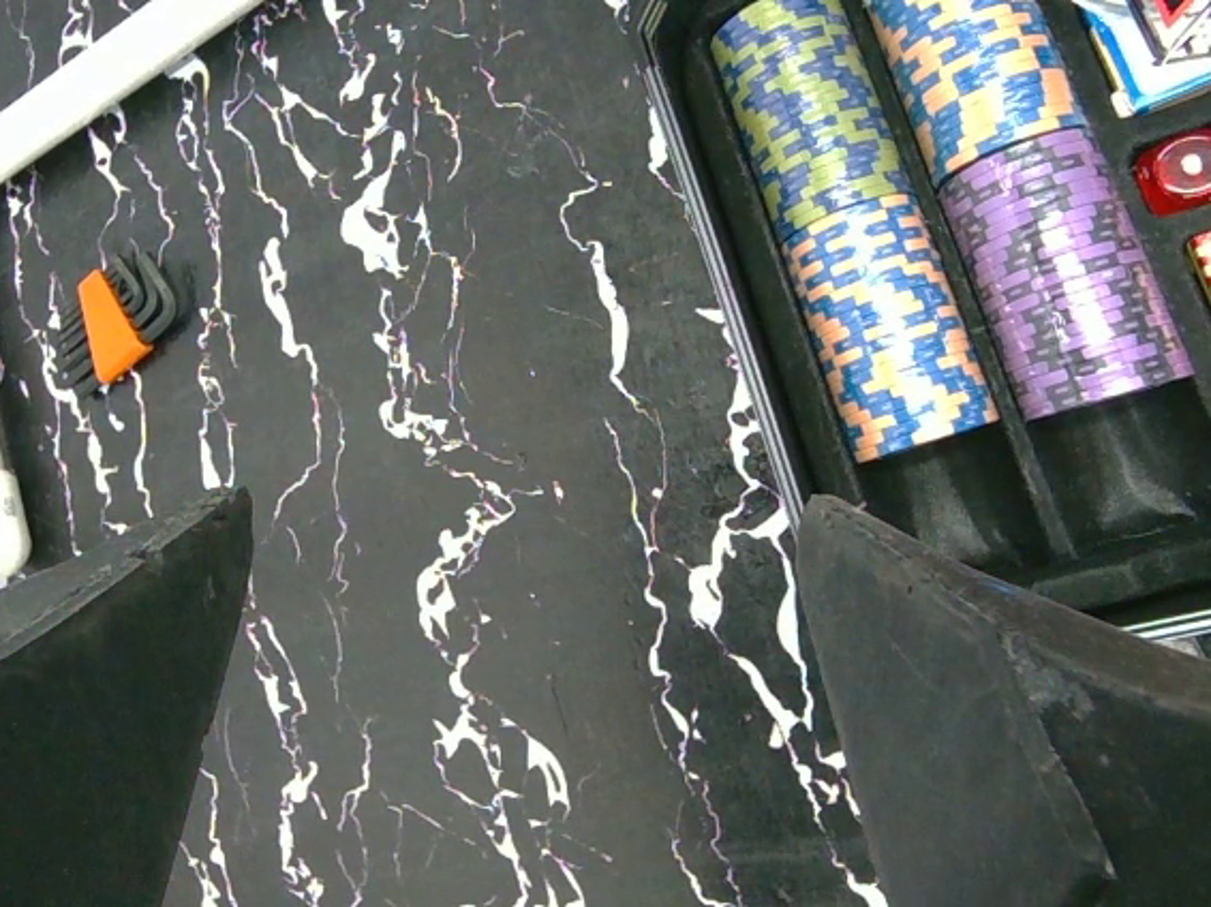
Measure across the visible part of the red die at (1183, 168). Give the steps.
Physical size ≈ 1.9 cm
Endpoints: (1170, 137), (1198, 205)
Size in pixels = √((1198 − 1170)² + (205 − 137)²) = 74 px
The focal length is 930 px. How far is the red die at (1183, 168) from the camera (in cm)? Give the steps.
Depth = focal length × physical size ÷ size in pixels = 930 × 1.9 ÷ 74 = 23.9 cm
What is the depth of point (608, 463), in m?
0.33
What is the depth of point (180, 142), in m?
0.42
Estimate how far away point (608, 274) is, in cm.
33.0
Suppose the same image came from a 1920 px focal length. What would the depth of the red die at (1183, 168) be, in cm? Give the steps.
Depth = focal length × physical size ÷ size in pixels = 1920 × 1.9 ÷ 74 = 49.3 cm
